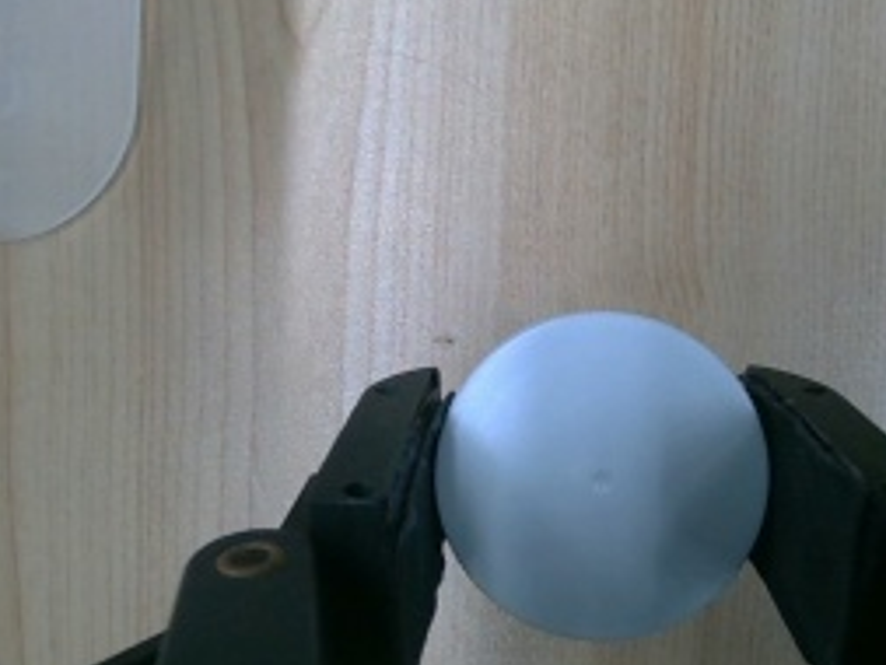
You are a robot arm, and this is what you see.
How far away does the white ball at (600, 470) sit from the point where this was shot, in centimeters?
8.4 centimeters
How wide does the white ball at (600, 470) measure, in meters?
0.037 meters
